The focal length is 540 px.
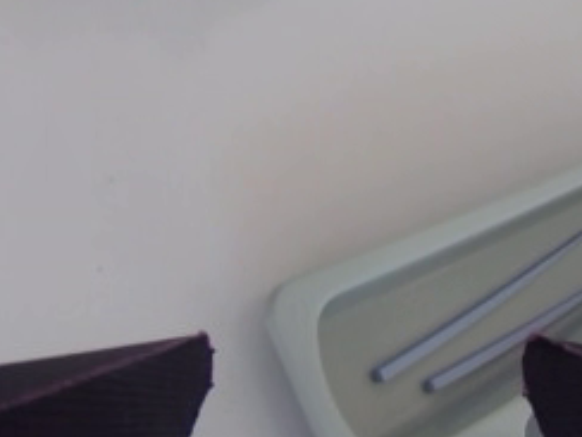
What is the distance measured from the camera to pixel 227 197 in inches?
9.34

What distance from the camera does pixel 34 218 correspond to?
0.205m

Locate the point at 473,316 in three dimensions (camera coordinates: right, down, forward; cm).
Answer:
(9.1, 5.0, 25.9)

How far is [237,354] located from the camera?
0.217 meters

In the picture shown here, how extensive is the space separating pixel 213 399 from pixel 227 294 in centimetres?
4.4

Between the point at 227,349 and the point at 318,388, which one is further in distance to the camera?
the point at 227,349

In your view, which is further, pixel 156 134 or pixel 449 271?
pixel 449 271

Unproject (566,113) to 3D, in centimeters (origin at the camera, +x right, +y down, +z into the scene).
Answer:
(19.1, -7.4, 34.0)

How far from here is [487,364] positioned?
25.3 centimetres

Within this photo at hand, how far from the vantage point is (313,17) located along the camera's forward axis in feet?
0.933

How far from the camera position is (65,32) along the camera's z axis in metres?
0.232

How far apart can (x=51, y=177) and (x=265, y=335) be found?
112mm

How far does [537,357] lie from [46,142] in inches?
8.03

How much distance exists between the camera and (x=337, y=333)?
234 mm

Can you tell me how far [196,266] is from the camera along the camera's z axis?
0.731 ft

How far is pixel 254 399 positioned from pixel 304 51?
0.569ft

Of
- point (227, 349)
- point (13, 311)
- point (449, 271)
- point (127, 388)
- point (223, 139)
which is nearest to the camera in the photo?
point (127, 388)

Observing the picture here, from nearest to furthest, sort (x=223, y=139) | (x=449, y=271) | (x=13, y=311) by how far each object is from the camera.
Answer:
1. (x=13, y=311)
2. (x=223, y=139)
3. (x=449, y=271)

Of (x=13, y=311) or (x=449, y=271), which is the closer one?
(x=13, y=311)

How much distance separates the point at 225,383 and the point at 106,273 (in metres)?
0.065

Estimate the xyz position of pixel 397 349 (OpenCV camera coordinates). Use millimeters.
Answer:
(48, 61, 241)

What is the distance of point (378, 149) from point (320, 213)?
5.0 centimetres

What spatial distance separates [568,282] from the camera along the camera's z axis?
0.958 feet
